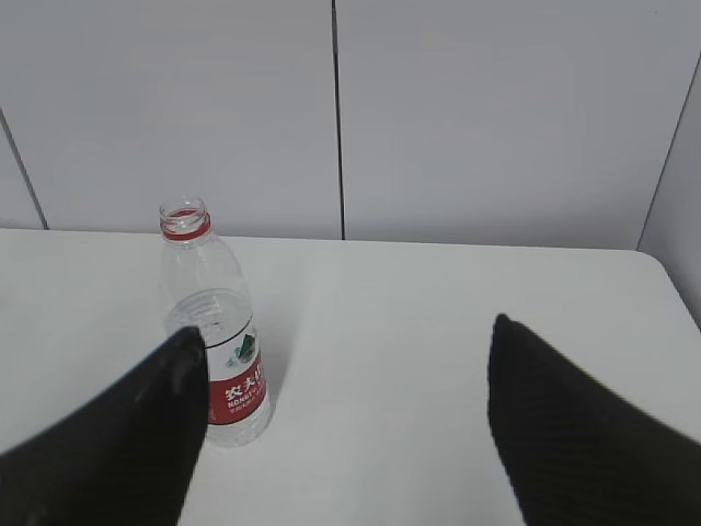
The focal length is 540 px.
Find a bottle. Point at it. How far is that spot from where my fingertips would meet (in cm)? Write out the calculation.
Where the fingertips would meet: pixel (348, 356), depth ≈ 12.1 cm
Bottle: pixel (203, 290), depth ≈ 36.7 cm
Forward = object depth - fingertip depth = 36.7 - 12.1 = 24.6 cm
Right of the fingertips ≈ -10.1 cm
Down from the fingertips ≈ 0.7 cm
Distance = √(forward² + right² + down²) = √(24.6² + (-10.1)² + 0.7²) = 26.6 cm
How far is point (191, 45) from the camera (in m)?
0.578
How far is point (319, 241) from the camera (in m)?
0.692
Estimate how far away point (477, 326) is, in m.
0.565
